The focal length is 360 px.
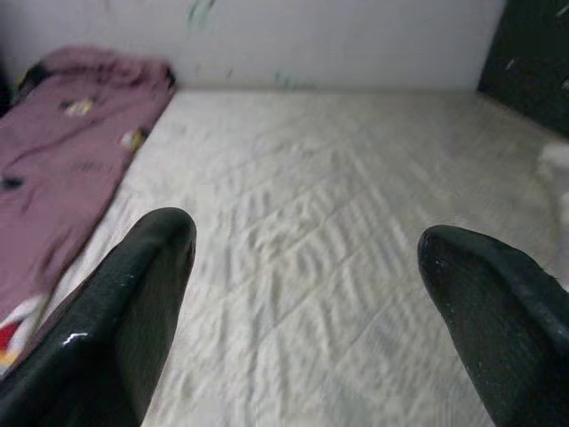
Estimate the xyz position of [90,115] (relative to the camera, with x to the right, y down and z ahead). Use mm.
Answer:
(-558, -276, 1017)

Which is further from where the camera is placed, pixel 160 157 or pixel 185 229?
pixel 160 157

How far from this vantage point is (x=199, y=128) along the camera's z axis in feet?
3.413

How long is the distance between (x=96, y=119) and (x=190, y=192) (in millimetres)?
445

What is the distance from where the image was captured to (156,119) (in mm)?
1075

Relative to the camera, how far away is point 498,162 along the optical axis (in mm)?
972

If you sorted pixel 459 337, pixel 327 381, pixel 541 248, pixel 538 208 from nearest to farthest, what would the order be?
1. pixel 459 337
2. pixel 327 381
3. pixel 541 248
4. pixel 538 208

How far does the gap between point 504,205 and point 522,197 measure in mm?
73

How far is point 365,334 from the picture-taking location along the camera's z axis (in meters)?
0.493

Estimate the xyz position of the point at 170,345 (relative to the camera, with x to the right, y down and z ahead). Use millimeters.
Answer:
(-29, 33, 90)

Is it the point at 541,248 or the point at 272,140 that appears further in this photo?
the point at 272,140

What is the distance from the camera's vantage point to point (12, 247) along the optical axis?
58.0 cm

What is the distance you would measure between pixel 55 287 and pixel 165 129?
0.600 meters

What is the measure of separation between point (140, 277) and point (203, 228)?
2.025 ft

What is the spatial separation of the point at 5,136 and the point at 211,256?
69.1 cm

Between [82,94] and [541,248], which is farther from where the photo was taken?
[82,94]

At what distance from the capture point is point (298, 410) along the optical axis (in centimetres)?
40.7

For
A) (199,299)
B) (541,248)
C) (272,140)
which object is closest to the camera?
(199,299)

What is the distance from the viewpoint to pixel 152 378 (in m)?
0.078

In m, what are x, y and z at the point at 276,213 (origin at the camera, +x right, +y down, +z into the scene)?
(-0.023, 0.002, 0.717)

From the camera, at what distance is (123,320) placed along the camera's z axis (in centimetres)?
6.0

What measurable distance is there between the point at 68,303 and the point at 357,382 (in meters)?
0.439

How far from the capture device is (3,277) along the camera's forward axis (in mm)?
527
